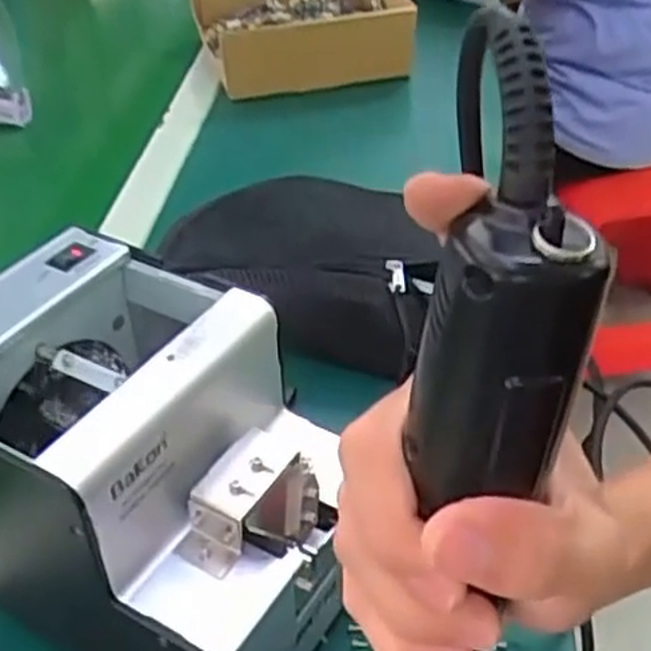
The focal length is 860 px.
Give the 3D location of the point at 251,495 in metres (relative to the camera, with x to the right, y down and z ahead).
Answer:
(-0.030, 0.069, 0.345)

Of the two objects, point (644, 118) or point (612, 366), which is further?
point (612, 366)

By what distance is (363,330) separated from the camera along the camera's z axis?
1.773 feet

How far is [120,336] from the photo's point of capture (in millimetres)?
428

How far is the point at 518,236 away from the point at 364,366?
372mm

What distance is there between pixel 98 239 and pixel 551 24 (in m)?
0.980

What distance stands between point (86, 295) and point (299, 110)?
0.549 m

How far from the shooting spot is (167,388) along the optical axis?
13.27 inches

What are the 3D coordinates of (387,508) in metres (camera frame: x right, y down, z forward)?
(0.016, 0.046, 0.214)

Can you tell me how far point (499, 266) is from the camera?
178 millimetres

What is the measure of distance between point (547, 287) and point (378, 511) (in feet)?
0.241

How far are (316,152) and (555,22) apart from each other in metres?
0.488

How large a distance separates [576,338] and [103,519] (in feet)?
0.640

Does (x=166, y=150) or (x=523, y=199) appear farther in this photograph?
(x=166, y=150)

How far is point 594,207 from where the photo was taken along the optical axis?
4.620 ft

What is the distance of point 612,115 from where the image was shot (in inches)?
49.05

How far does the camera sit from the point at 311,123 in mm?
902

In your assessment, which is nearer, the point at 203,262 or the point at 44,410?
the point at 44,410

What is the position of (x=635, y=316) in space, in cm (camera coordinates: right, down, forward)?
(65.2, -1.8, 179.3)

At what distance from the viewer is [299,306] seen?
0.545 metres

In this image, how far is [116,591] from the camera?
33.3 cm

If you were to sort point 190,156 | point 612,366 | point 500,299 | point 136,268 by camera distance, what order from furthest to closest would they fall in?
point 612,366, point 190,156, point 136,268, point 500,299

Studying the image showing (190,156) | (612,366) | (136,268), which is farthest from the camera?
(612,366)
